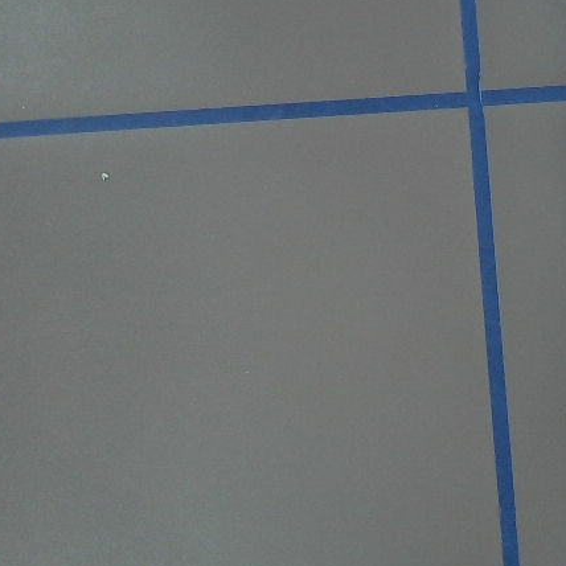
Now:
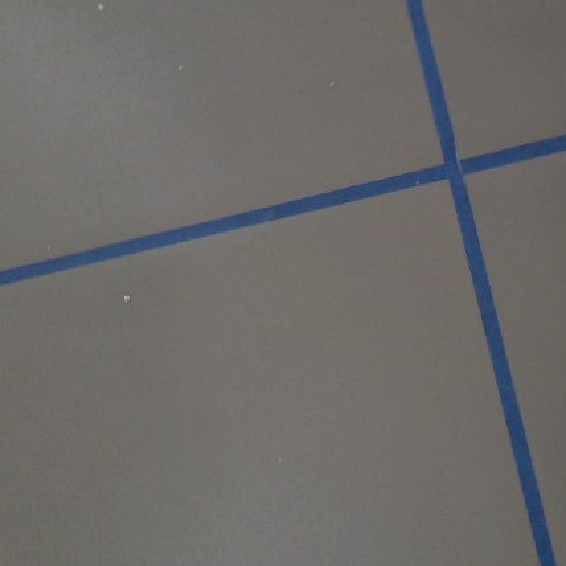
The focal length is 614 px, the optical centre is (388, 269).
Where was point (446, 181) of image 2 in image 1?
[465, 109]
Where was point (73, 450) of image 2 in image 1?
[13, 332]
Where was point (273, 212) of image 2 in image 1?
[283, 110]
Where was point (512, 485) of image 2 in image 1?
[486, 420]
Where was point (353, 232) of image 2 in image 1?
[364, 144]
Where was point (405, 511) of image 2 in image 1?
[374, 435]
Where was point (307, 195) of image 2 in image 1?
[322, 98]
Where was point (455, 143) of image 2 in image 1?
[480, 74]
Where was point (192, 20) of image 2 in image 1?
out of view
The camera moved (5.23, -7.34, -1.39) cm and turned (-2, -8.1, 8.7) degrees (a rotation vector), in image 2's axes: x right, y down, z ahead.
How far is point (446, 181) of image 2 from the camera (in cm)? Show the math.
Same point in image 1: (465, 109)
Lens distortion: small
Corrected for the turn = (465, 109) rotated by (2, 8.1, -8.7) degrees = (528, 65)
Disparity in y = 65 − 181 = -116 px
Pixels from centre = 65 − 269 = -204 px
Depth = (focal length × move down − pixels from centre × move ahead) / disparity = (614 × (-7.34) − (-204) × (-1.39)) / (-116) = (-4506.76 − 283.56) / (-116) = -4790.32 / (-116) = 41.3 cm
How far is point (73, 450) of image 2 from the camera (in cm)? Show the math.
Same point in image 1: (13, 332)
Lens distortion: small
Corrected for the turn = (13, 332) rotated by (2, 8.1, -8.7) degrees = (135, 352)
Disparity in y = 352 − 450 = -98 px
Pixels from centre = 352 − 269 = 83 px
Depth = (focal length × move down − pixels from centre × move ahead) / disparity = (614 × (-7.34) − 83 × (-1.39)) / (-98) = (-4506.76 − (-115.37)) / (-98) = -4391.39 / (-98) = 44.8 cm
